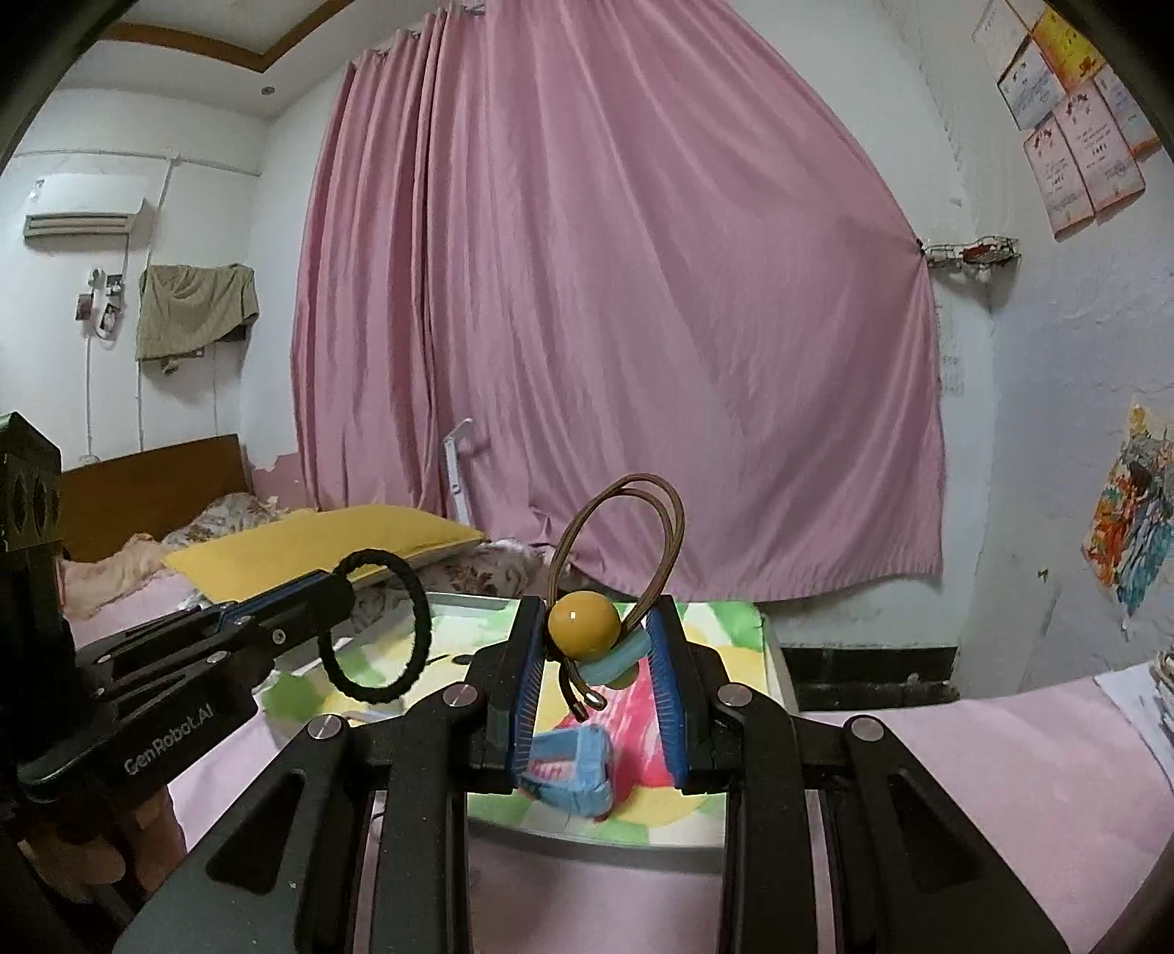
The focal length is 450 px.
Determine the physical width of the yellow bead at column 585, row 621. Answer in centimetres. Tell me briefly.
Around 1.8 cm, I'd say.

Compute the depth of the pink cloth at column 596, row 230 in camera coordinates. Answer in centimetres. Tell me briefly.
Estimated at 117.1 cm.

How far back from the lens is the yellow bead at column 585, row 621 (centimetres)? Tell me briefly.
Somewhere near 10.9 cm.

